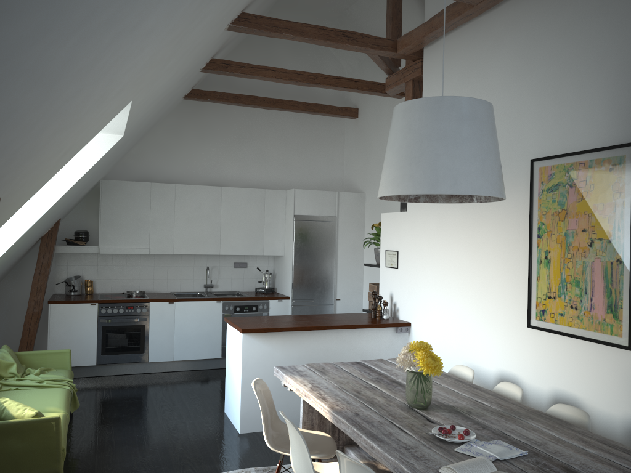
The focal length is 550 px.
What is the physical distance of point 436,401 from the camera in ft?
10.4

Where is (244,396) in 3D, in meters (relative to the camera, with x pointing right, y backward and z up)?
(-0.61, -4.75, -1.39)

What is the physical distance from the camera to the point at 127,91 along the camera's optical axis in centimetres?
312

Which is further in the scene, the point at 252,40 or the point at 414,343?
the point at 252,40

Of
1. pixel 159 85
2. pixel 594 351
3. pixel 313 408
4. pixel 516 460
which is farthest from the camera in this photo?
pixel 159 85

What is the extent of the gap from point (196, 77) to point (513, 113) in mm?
3849

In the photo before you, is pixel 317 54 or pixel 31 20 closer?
pixel 31 20

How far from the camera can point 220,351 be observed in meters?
6.97

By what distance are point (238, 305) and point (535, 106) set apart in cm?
446

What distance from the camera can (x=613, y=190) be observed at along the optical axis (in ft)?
10.5

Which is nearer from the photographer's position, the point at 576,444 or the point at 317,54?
the point at 576,444

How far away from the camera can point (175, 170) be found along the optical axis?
24.5ft

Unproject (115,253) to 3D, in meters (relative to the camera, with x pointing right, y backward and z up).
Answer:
(-2.47, -6.75, -0.21)

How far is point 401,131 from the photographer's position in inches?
114

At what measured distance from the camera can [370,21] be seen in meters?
7.12

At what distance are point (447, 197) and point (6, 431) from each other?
2944 mm

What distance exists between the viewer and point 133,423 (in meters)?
4.93

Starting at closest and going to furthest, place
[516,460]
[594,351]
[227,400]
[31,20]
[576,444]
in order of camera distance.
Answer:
[31,20], [516,460], [576,444], [594,351], [227,400]

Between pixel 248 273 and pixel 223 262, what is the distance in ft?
1.28

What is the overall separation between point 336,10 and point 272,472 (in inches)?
229

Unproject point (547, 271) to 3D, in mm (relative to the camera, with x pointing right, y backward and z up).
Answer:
(1559, -3672, -234)

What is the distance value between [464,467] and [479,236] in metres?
2.50

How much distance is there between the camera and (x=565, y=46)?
3606 millimetres
